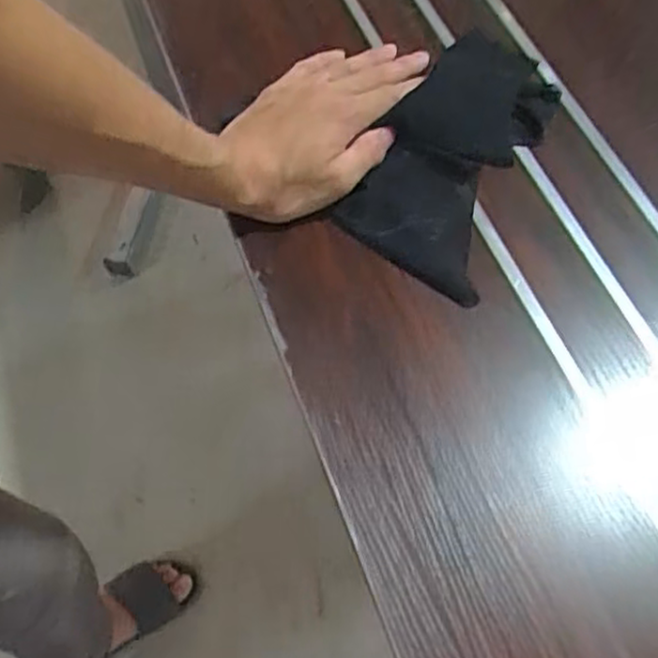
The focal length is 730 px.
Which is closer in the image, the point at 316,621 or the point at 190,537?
the point at 316,621

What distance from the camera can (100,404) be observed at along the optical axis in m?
1.382

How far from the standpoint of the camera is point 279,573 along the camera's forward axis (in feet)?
3.740

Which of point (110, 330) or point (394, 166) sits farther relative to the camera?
point (110, 330)

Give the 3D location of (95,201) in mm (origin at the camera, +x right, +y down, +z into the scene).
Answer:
(-472, -258, 1475)

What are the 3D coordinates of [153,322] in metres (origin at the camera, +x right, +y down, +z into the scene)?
(-0.365, -0.014, 1.518)

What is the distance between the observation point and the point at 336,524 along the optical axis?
3.674 ft

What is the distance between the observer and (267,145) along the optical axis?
45.7 cm

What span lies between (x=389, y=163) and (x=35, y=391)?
115.5 centimetres

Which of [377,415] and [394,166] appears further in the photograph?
[394,166]

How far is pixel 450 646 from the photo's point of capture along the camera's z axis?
1.142 ft

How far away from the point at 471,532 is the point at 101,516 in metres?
1.077

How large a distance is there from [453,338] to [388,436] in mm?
73

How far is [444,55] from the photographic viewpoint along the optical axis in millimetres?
511

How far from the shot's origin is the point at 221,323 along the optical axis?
1.491 m

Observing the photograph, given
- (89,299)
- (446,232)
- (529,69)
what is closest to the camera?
(446,232)

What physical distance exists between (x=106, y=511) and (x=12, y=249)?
600 mm

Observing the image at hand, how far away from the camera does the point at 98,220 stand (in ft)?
4.879

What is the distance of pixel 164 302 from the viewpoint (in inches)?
59.14

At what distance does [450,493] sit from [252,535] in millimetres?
845

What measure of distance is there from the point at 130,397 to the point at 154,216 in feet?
1.161

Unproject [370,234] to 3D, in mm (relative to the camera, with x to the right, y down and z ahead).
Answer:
(26, -60, 459)

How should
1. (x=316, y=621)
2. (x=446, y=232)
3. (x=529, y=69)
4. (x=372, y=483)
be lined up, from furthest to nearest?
(x=316, y=621) → (x=529, y=69) → (x=446, y=232) → (x=372, y=483)
